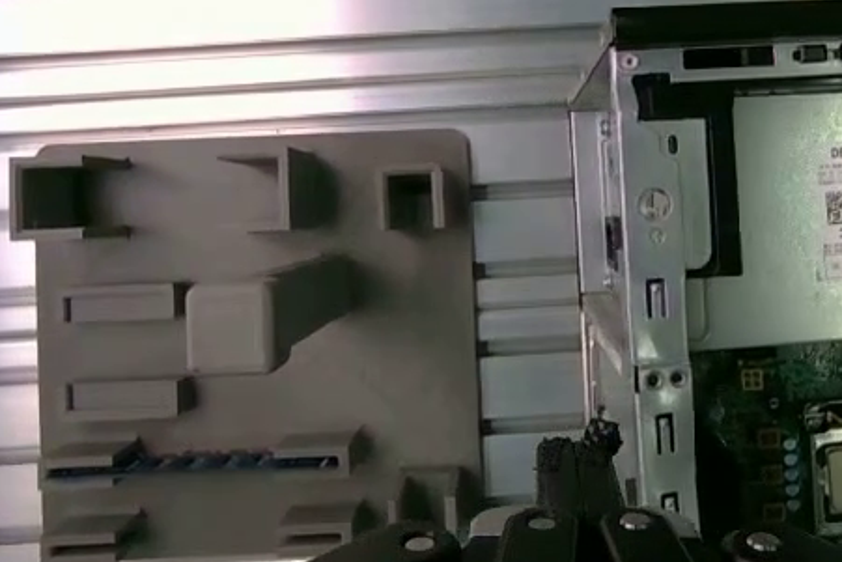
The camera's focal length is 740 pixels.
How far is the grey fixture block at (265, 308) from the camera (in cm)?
23.0
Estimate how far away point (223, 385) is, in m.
0.366
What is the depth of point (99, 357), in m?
0.366
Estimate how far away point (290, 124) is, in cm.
37.8
